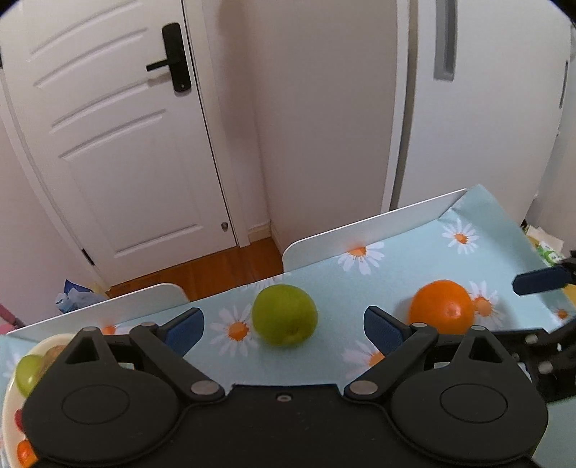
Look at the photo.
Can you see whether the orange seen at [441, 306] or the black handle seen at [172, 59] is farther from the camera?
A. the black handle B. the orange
A
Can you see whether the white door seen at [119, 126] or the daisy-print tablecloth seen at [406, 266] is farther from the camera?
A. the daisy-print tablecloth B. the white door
B
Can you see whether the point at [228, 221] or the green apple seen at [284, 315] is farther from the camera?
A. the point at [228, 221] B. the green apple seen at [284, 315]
A
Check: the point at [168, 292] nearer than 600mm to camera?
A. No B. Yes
B
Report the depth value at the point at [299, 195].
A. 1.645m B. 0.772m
B
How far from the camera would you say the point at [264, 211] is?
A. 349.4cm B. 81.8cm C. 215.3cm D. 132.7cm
D
